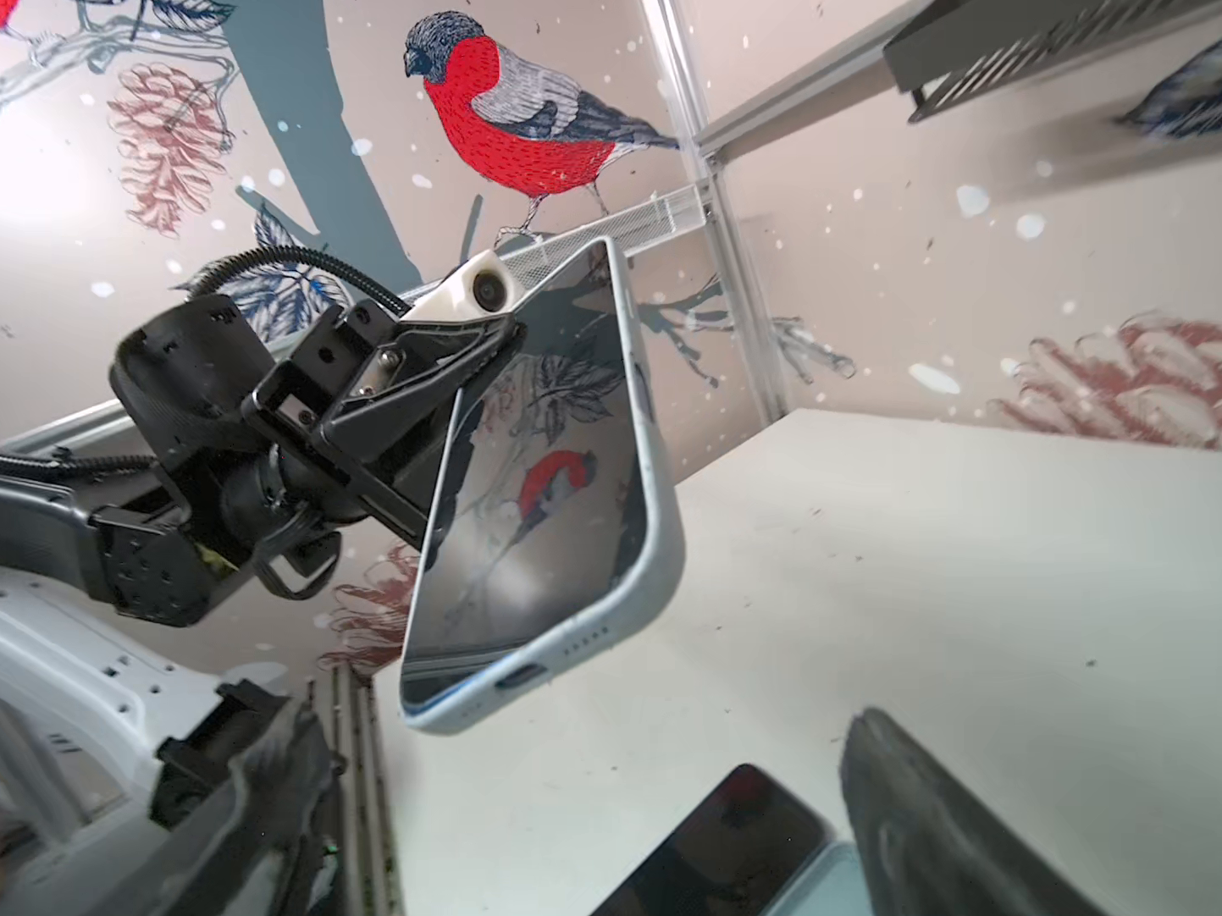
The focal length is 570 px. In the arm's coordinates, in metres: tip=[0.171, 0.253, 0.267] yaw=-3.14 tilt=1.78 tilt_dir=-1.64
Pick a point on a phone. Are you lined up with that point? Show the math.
Phone: at (551, 565)
Where the gripper would land if lowered straight down: below the image
Gap right in the image ≈ -0.001 m
Gap up in the image ≈ 0.028 m
Image right, in the arm's axes = (cos(yaw), sin(yaw)) = (cos(-3.14), sin(-3.14)) = (-1.000, -0.002)
Image up, in the arm's axes = (-sin(yaw), cos(yaw)) = (0.002, -1.000)
Move = gap right · image right + gap up · image up = -0.001 · (-1.000, -0.002) + 0.028 · (0.002, -1.000) = (0.001, -0.028) m
Target = tip + move = (0.171, 0.253) + (0.001, -0.028) = (0.172, 0.225) m
Distance to move = √(0.001² + (-0.028)²) = 0.028 m
Lined up (within 0.02 m)? 0.028 ≥ 0.02, so no
